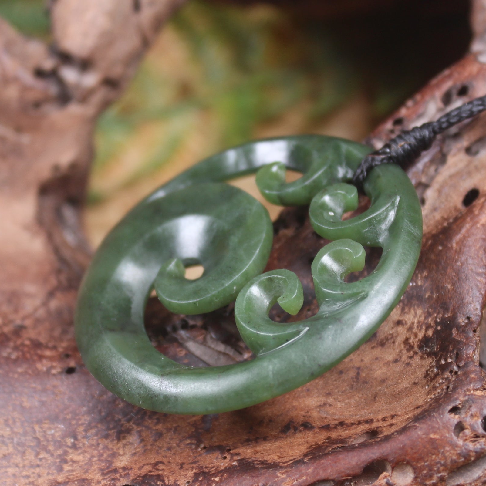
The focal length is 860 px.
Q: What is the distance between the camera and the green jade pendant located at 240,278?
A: About 10.1 centimeters.
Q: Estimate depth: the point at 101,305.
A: About 10.8 centimeters.
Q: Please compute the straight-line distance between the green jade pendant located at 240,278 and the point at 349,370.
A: About 1.9 centimeters.
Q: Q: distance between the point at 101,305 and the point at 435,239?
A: About 4.3 centimeters.
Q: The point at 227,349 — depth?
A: About 11.0 centimeters.
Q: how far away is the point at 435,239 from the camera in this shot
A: About 11.0 centimeters.
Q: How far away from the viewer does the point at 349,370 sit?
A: About 10.7 centimeters.
